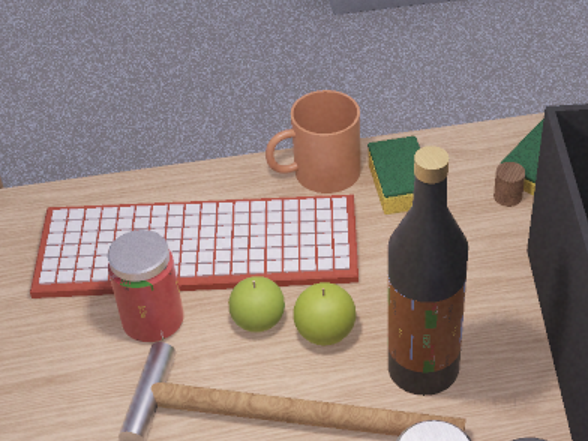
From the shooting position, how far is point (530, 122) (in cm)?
147.1

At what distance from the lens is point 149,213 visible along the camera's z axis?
1371mm

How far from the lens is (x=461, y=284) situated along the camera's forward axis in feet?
3.564

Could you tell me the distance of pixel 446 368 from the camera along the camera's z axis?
3.824 ft

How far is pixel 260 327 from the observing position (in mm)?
1234

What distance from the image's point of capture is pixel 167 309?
1229mm

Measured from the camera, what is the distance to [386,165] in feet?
4.521

